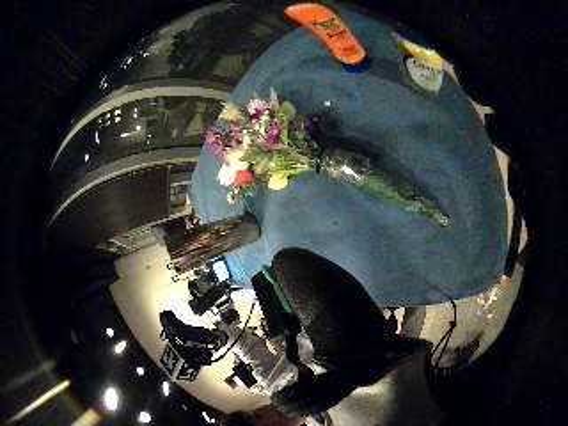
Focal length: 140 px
**the depth at pixel column 247, row 217? I need it in inches.**
~14.4 inches

**How far away from the viewer does pixel column 251, row 215 sit? I need it in inches.**
~14.7 inches

**How far from pixel column 247, row 217 is pixel column 251, row 215? I need it in inches.**
~0.5 inches

